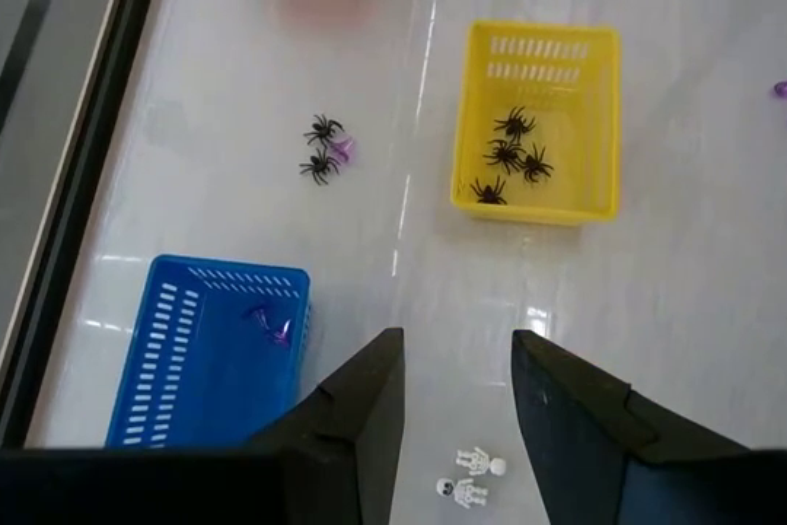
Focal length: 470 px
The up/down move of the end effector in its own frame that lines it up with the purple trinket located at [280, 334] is 11.6 centimeters down.
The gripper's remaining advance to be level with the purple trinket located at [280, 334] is 22.6 centimeters.
